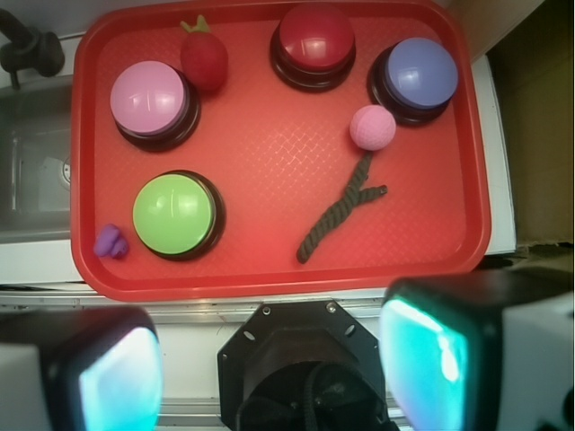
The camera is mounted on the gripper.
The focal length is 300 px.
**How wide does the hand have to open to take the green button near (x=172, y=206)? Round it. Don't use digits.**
Seven centimetres.

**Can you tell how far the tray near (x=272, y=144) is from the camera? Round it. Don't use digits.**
Thirty centimetres.

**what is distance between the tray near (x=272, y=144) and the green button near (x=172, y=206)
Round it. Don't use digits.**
Eleven centimetres.

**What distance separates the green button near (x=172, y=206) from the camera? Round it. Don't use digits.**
Twenty-six centimetres.

